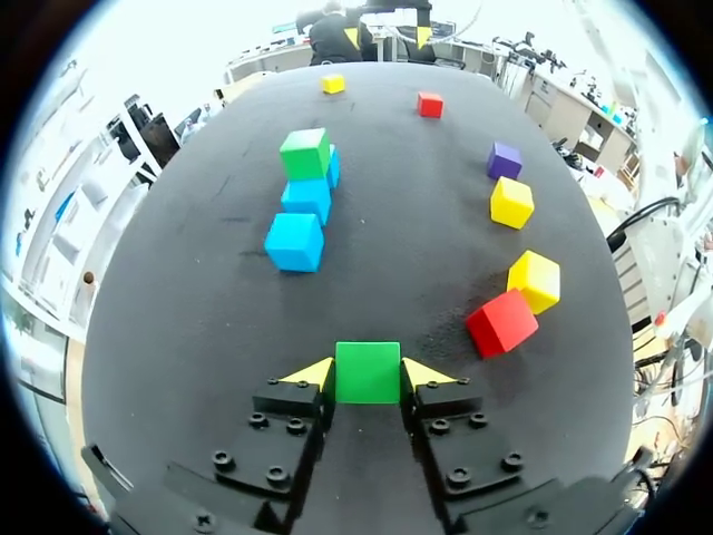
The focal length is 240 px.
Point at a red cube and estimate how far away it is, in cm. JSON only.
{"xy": [504, 322], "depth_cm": 11.2}
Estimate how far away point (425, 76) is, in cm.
39.4
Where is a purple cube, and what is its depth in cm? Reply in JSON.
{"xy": [504, 162], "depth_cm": 18.6}
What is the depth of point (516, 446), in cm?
9.9
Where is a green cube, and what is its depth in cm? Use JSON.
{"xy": [368, 365], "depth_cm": 10.8}
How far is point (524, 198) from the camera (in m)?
0.15
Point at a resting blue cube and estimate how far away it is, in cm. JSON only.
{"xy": [295, 239], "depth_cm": 14.4}
